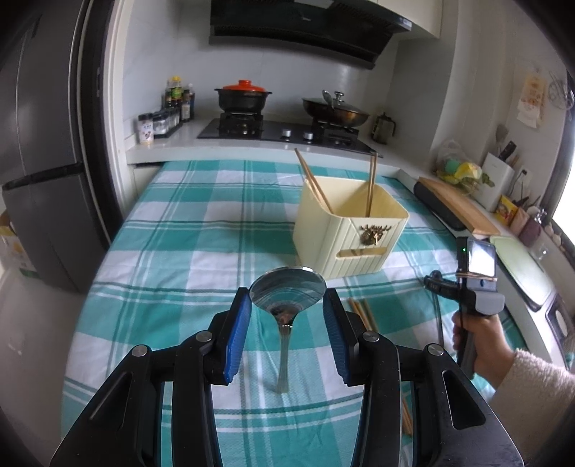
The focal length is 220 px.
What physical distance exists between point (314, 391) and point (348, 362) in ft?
0.670

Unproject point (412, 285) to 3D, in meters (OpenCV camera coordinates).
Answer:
(0.245, 0.093, 0.374)

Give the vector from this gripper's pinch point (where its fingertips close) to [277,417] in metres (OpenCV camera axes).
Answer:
(-0.009, 0.164, 0.056)

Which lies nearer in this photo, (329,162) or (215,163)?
(215,163)

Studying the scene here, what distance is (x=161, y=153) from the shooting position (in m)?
0.612

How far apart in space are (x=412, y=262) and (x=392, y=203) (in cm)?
15.8

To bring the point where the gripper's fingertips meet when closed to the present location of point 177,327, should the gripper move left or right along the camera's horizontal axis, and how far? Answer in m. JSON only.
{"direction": "left", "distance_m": 0.143}

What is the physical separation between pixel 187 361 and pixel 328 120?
38.55 inches

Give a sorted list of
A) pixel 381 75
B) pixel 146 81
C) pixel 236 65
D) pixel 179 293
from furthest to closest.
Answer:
pixel 381 75 > pixel 236 65 > pixel 146 81 > pixel 179 293

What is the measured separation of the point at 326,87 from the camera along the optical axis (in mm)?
1039

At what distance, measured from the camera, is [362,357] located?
6.9cm

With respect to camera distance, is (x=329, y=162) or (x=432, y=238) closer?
(x=432, y=238)

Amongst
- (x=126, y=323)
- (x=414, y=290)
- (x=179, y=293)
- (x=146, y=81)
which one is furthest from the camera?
(x=146, y=81)

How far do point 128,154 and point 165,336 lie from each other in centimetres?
65.7

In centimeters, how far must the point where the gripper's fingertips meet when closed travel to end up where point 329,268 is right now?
22.4

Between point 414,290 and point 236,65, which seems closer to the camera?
point 414,290

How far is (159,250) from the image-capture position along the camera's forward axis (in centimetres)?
34.8

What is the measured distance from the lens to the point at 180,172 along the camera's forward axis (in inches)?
23.23

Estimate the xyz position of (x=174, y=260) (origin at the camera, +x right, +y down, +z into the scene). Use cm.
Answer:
(-18.6, 3.9, 34.0)

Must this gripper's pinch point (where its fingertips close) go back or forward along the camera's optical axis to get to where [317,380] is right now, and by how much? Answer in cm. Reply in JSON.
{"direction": "forward", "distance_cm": 9.9}

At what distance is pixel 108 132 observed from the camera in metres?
0.459

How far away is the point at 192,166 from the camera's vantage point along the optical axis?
621mm

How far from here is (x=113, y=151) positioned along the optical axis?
506 mm

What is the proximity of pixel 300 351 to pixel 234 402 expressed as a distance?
107 mm

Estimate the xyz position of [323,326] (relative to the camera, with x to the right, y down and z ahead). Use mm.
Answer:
(54, 125, 292)

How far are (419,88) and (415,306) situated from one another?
1130 mm

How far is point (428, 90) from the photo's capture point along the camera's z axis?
0.754 meters
